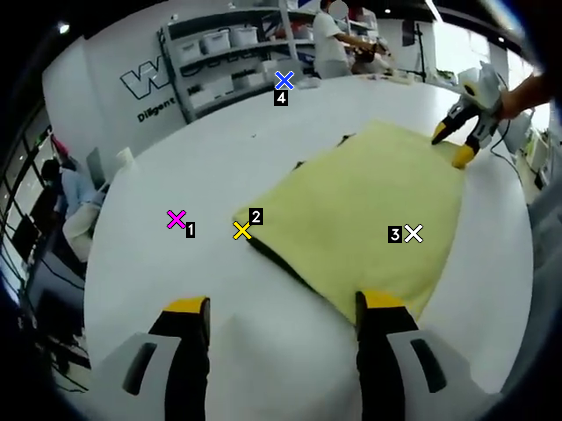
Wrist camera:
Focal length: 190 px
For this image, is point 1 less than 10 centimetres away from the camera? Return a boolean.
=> false
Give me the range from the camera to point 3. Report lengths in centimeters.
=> It's roughly 15.2 centimetres from the lens.
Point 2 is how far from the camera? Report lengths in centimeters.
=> Maybe 20.1 centimetres.
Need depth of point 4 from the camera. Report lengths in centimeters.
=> The depth is 188.1 centimetres.
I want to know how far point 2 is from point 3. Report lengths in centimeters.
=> Looks like 18.0 centimetres.
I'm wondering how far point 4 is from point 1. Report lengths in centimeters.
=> Roughly 229.8 centimetres in a straight line.
